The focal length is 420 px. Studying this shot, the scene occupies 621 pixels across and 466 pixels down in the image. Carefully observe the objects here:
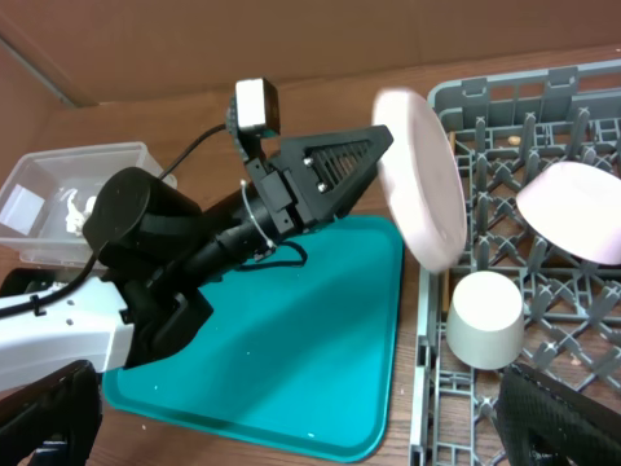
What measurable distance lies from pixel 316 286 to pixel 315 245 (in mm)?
64

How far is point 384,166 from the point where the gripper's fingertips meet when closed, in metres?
0.247

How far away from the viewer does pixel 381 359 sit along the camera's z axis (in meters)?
0.501

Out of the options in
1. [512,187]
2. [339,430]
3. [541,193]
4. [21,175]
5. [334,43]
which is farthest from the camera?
[21,175]

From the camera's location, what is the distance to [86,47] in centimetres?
83.5

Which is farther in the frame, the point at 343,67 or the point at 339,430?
the point at 343,67

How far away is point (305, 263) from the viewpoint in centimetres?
59.4

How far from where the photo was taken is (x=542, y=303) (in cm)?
44.3

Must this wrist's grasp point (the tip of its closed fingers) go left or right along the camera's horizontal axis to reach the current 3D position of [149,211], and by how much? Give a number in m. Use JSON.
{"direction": "left", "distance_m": 0.106}

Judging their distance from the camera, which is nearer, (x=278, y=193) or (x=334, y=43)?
(x=278, y=193)

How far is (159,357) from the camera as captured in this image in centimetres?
34.8

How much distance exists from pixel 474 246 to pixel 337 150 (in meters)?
0.288

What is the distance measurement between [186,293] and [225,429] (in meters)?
0.262

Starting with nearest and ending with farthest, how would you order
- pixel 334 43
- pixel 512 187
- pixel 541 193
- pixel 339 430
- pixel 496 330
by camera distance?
pixel 496 330 → pixel 541 193 → pixel 339 430 → pixel 512 187 → pixel 334 43

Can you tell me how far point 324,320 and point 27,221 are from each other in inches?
24.98

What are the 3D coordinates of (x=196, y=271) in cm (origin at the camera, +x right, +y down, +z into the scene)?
(-9.4, 3.1, 34.2)

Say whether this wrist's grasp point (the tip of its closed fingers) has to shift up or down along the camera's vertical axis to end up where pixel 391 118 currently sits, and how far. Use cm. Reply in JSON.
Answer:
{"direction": "up", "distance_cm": 12.3}

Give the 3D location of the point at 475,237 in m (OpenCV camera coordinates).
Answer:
(0.203, 0.005, 0.521)

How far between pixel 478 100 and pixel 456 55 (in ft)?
0.574

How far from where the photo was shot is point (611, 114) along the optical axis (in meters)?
0.521

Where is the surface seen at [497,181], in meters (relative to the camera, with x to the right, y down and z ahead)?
(0.240, -0.066, 0.543)

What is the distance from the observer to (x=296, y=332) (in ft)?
1.807

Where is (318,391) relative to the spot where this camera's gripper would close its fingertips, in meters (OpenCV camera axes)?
(0.013, 0.157, 0.411)

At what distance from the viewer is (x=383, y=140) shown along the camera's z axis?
0.298 metres

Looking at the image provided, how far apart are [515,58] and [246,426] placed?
2.140ft

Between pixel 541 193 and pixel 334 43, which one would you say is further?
pixel 334 43

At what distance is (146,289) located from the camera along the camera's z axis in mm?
329
